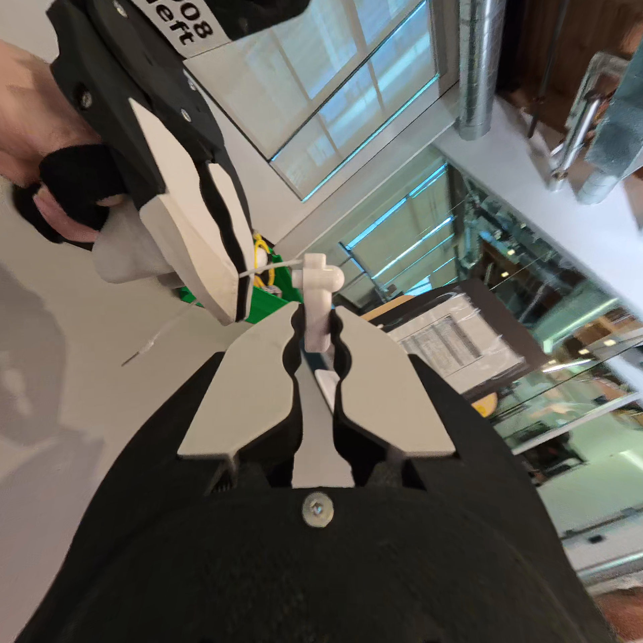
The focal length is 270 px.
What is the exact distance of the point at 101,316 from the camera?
33.6 cm

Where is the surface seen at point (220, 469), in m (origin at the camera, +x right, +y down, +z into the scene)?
(-0.023, 0.033, 0.061)

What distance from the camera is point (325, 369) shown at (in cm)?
81.0

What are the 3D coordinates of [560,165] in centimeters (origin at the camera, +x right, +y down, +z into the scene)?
(203.7, -133.0, 229.7)

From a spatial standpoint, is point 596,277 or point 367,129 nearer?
point 596,277

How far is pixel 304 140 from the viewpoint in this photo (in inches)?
118.09

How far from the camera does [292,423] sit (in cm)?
7.1

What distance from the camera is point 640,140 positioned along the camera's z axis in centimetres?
170.6

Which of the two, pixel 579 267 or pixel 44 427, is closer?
pixel 44 427

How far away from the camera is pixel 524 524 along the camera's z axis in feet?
0.169

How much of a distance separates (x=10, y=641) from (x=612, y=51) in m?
3.288

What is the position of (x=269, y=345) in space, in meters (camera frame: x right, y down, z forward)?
(-0.019, 0.009, 0.099)

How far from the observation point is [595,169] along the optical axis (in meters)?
2.139

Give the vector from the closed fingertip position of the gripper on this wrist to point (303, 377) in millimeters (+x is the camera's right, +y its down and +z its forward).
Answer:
(-44, 146, 523)

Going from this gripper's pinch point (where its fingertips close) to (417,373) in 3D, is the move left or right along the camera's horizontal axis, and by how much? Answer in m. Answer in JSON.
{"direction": "right", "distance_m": 0.032}

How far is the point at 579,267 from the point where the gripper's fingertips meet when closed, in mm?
3262

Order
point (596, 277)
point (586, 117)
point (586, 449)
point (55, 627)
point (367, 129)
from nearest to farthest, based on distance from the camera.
1. point (55, 627)
2. point (586, 117)
3. point (596, 277)
4. point (367, 129)
5. point (586, 449)

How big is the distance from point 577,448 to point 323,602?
6131 mm

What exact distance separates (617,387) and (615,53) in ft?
11.699

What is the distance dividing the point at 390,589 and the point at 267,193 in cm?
361.2

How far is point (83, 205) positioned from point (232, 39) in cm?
11.7

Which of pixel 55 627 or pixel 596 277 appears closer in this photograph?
pixel 55 627

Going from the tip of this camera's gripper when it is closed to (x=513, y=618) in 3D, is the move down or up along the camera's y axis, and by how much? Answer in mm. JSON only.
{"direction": "down", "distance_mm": 49}

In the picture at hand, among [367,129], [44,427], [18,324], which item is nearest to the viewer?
[44,427]

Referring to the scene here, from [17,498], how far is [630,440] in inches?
239.10

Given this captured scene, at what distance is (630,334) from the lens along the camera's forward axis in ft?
8.032

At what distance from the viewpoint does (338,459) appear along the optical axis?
0.571 meters
